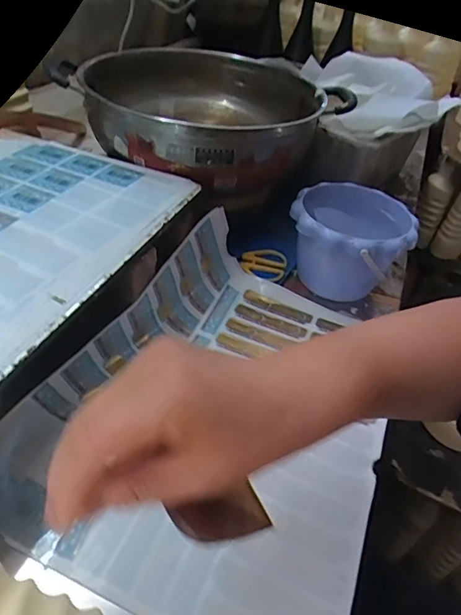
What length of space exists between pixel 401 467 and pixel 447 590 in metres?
0.307

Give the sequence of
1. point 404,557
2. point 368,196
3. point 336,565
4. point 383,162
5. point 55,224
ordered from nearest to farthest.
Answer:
point 336,565 < point 55,224 < point 368,196 < point 383,162 < point 404,557

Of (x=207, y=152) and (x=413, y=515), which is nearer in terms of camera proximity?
(x=207, y=152)

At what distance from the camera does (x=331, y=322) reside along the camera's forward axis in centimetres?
59.2

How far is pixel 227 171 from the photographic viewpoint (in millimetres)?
553

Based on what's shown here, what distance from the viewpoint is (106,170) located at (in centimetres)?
54.5

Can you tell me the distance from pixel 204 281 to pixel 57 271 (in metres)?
0.206

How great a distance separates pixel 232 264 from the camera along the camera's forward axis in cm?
60.9

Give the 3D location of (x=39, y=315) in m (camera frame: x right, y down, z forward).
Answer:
(-0.150, 0.006, 0.365)

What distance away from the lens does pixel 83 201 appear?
1.600 feet

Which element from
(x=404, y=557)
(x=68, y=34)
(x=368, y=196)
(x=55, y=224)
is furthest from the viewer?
(x=68, y=34)

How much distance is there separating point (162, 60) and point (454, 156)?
785 mm

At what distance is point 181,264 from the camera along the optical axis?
20.74 inches

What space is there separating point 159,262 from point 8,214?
15.5 cm

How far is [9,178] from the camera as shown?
0.517 metres

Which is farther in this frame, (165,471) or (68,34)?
(68,34)

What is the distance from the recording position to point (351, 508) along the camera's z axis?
1.351 ft

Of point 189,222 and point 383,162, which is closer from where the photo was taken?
point 189,222

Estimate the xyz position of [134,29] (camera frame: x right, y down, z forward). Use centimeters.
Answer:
(-24.0, -69.1, 115.7)

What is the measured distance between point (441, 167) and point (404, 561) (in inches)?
37.13

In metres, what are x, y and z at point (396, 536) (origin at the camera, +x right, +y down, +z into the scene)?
(0.288, 0.398, 0.809)

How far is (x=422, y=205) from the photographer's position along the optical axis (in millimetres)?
1209

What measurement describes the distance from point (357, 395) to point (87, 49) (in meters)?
1.179
